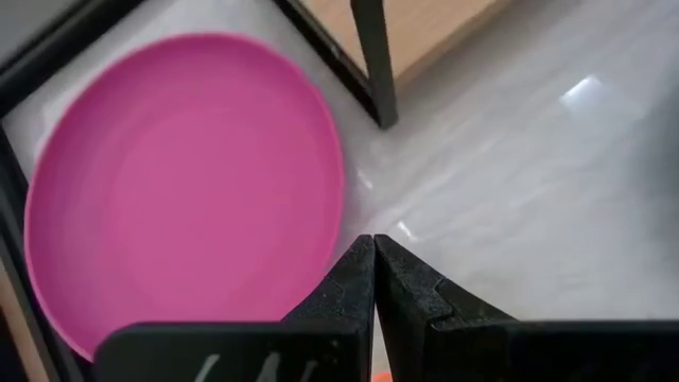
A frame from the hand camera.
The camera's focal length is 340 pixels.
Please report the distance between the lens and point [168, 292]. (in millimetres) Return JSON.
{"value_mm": 216}

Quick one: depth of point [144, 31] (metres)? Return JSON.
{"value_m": 0.263}

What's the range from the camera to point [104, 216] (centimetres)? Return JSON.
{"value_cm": 23.6}

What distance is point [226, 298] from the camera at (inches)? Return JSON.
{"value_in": 8.2}

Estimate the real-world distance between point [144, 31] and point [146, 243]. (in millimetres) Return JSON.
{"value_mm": 164}

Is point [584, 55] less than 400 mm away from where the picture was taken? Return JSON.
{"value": true}

